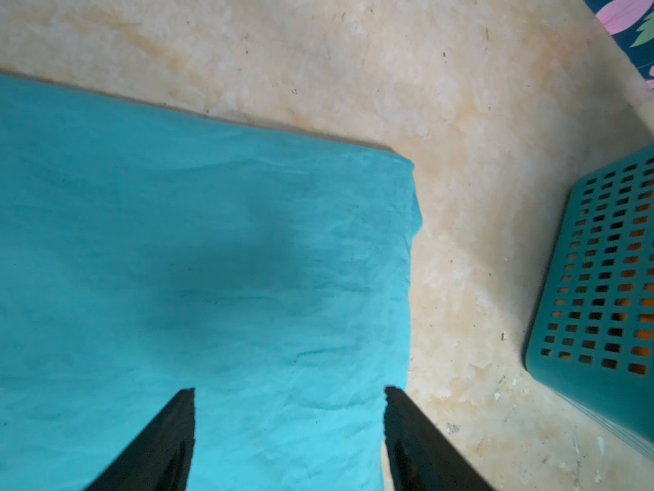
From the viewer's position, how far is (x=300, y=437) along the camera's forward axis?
0.152 meters

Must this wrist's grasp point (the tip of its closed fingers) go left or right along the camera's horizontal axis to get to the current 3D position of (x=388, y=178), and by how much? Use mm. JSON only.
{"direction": "right", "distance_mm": 48}

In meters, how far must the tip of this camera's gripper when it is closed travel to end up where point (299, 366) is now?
0.061

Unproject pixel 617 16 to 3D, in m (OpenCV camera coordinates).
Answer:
(0.351, -0.261, 0.374)

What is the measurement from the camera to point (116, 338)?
0.123 meters

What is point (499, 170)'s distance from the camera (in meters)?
0.261

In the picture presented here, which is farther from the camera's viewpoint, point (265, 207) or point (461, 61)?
point (461, 61)

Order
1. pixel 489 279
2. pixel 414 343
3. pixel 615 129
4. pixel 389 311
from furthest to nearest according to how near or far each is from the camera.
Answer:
pixel 615 129
pixel 489 279
pixel 414 343
pixel 389 311

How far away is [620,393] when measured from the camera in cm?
19.6

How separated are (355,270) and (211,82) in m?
0.136

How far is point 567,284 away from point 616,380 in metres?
0.077

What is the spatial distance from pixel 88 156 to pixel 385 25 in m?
0.220

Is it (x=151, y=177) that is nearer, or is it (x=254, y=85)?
(x=151, y=177)

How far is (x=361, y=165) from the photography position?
0.574ft

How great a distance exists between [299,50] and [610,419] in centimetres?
31.0

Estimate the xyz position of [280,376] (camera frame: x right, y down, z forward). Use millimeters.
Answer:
(-27, 68, 151)

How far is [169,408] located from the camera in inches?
3.01

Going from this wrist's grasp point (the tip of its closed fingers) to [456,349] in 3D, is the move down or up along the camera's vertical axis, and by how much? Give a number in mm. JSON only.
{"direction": "down", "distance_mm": 26}

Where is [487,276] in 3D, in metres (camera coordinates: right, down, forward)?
(0.133, 0.025, 0.245)

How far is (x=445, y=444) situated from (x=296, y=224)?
11.2cm

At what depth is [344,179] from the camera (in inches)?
6.62

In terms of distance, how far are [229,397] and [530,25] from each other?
16.07 inches

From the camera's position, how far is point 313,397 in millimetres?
156

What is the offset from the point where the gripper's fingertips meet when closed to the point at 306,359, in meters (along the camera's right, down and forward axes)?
(-0.002, 0.010, 0.061)

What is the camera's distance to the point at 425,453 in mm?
70

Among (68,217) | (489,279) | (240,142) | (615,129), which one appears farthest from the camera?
(615,129)
